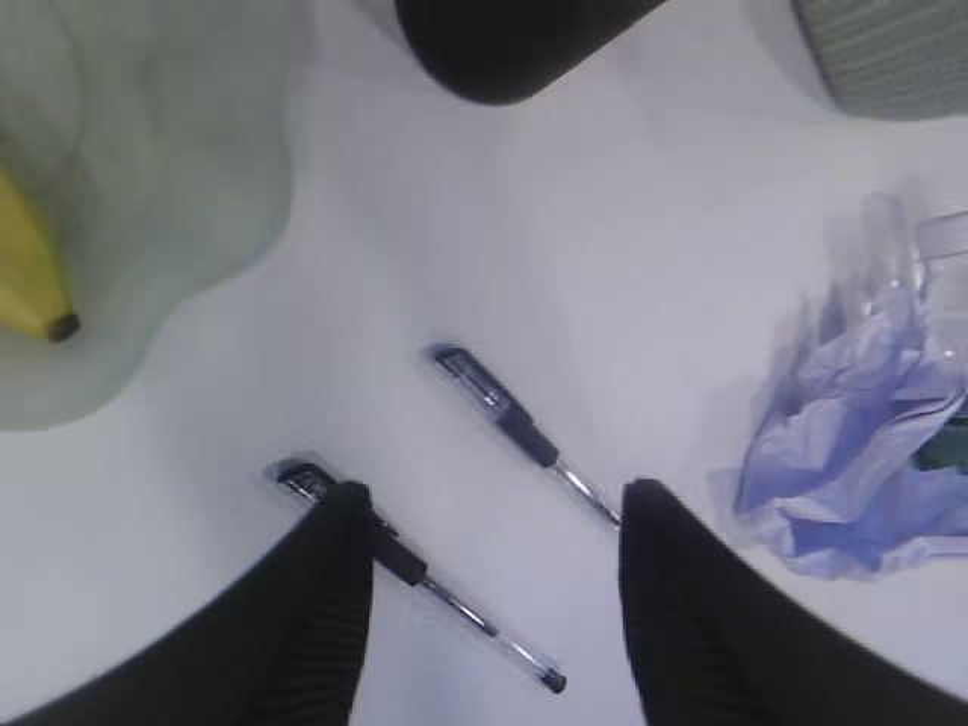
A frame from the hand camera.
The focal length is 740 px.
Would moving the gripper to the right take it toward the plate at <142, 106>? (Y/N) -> N.
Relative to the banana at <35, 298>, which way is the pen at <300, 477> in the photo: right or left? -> Right.
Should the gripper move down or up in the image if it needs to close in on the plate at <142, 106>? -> Up.
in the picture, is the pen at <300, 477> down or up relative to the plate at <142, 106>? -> Down.
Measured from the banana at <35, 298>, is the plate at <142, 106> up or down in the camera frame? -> Up.
